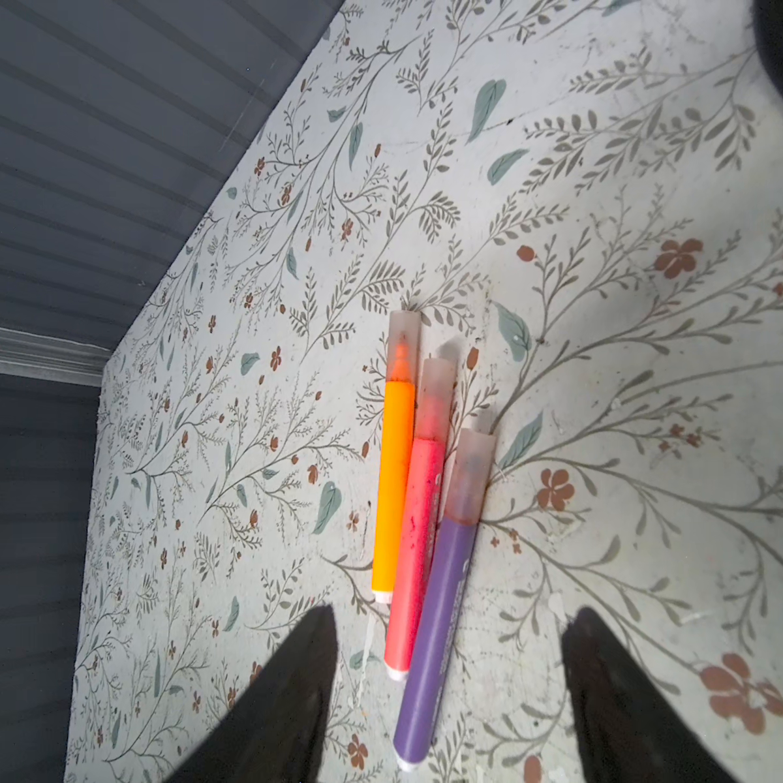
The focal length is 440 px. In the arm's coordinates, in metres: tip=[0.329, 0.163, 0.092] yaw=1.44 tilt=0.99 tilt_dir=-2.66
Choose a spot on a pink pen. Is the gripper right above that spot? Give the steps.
Pink pen: at (438, 368)
Spot straight below the gripper: (599, 588)
Error right in the image ~ -0.063 m
Error up in the image ~ 0.085 m
Image right, in the arm's axes = (cos(yaw), sin(yaw)) = (cos(1.44), sin(1.44)) = (0.130, 0.991)
Image up, in the arm's axes = (-sin(yaw), cos(yaw)) = (-0.991, 0.130)
Move = error right * image right + error up * image up = -0.063 * (0.130, 0.991) + 0.085 * (-0.991, 0.130) = (-0.092, -0.051) m
Target = tip + move = (0.329, 0.163) + (-0.092, -0.051) = (0.237, 0.112) m
Distance to move = sqrt((-0.092)**2 + (-0.051)**2) = 0.105 m
Lined up (within 0.02 m)? 0.105 >= 0.02, so no
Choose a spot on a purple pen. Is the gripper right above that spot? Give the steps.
Purple pen: at (468, 482)
Spot straight below the gripper: (599, 588)
Error right in the image ~ -0.047 m
Error up in the image ~ 0.035 m
Image right, in the arm's axes = (cos(yaw), sin(yaw)) = (cos(1.44), sin(1.44)) = (0.130, 0.991)
Image up, in the arm's axes = (-sin(yaw), cos(yaw)) = (-0.991, 0.130)
Move = error right * image right + error up * image up = -0.047 * (0.130, 0.991) + 0.035 * (-0.991, 0.130) = (-0.041, -0.042) m
Target = tip + move = (0.329, 0.163) + (-0.041, -0.042) = (0.288, 0.121) m
Distance to move = sqrt((-0.041)**2 + (-0.042)**2) = 0.059 m
Lined up (within 0.02 m)? 0.059 >= 0.02, so no
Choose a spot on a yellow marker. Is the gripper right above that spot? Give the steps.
Yellow marker: at (403, 322)
Spot straight below the gripper: (599, 588)
Error right in the image ~ -0.086 m
Error up in the image ~ 0.114 m
Image right, in the arm's axes = (cos(yaw), sin(yaw)) = (cos(1.44), sin(1.44)) = (0.130, 0.991)
Image up, in the arm's axes = (-sin(yaw), cos(yaw)) = (-0.991, 0.130)
Move = error right * image right + error up * image up = -0.086 * (0.130, 0.991) + 0.114 * (-0.991, 0.130) = (-0.124, -0.070) m
Target = tip + move = (0.329, 0.163) + (-0.124, -0.070) = (0.205, 0.093) m
Distance to move = sqrt((-0.124)**2 + (-0.070)**2) = 0.142 m
Lined up (within 0.02 m)? 0.142 >= 0.02, so no
